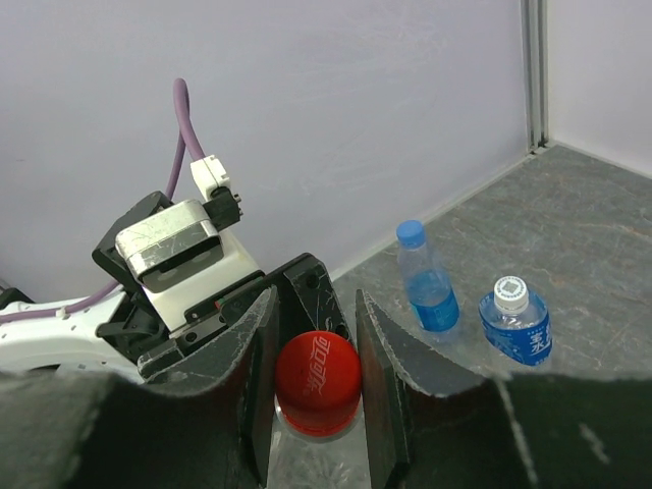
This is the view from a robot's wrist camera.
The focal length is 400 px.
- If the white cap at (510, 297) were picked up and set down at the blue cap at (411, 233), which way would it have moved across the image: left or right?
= left
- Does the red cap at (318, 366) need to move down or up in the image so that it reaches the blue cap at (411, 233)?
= up
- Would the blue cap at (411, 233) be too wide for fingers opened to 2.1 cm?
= yes
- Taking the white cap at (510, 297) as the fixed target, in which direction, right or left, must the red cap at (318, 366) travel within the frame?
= right
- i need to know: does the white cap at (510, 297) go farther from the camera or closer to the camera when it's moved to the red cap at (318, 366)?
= closer
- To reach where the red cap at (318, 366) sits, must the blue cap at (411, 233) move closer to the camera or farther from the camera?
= closer
